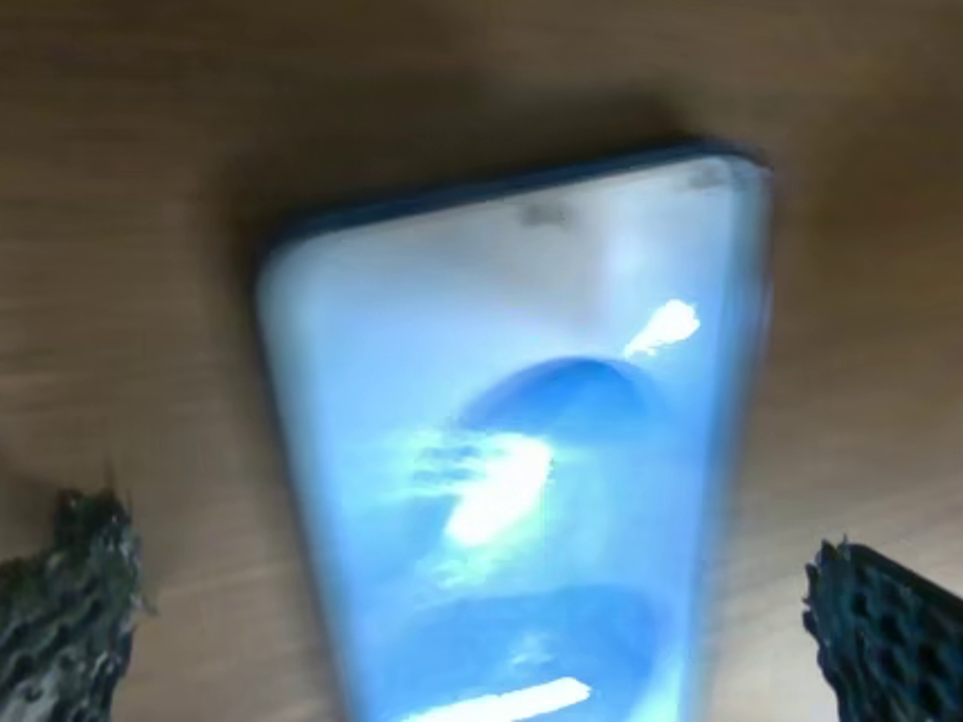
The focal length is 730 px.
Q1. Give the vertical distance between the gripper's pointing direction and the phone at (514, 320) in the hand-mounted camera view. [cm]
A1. Up 2.1 centimeters.

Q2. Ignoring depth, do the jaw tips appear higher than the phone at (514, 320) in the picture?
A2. No.

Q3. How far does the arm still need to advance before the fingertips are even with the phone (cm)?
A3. 3.2 centimeters.

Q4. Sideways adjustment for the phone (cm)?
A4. Right 0.5 centimeters.

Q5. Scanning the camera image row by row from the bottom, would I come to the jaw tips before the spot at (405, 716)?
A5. No.

